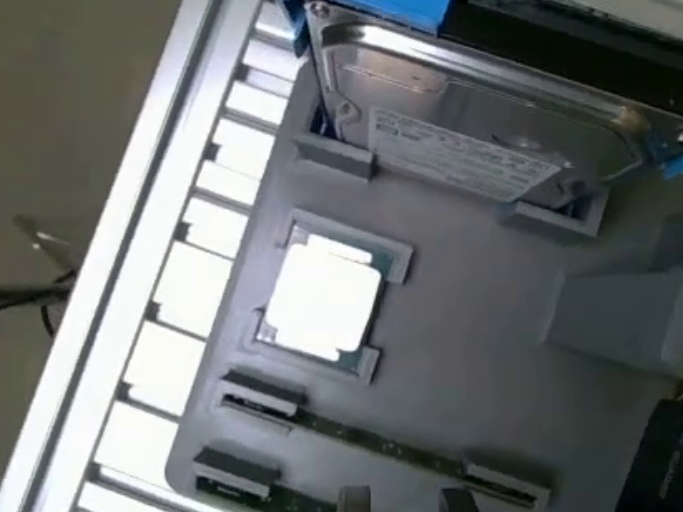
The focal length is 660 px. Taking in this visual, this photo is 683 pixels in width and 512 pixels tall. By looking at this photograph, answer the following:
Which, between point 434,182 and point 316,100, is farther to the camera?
point 434,182

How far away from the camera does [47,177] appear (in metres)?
1.216

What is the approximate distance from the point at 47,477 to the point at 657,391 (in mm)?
285

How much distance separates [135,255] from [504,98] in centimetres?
20.7

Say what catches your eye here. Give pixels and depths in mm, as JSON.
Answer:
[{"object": "gray holder", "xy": [489, 386], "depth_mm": 292}, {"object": "ram", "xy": [381, 439], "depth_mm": 286}]

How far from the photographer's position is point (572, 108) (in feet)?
0.508

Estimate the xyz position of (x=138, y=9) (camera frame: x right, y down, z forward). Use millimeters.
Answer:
(-379, -462, 1229)

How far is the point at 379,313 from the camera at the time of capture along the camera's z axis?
0.295m

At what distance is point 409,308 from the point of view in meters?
0.295

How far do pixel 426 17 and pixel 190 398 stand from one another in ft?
0.696

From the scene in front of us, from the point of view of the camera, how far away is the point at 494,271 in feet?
0.966

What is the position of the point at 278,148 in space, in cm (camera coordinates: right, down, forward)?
(-2.9, -4.9, 30.3)

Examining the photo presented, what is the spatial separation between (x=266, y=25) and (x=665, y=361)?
0.770 ft

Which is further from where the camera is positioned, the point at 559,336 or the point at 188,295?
the point at 188,295

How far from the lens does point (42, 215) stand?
1211 mm

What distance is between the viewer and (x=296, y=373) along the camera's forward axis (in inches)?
11.60

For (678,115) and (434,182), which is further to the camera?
(434,182)

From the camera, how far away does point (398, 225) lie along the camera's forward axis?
297 mm
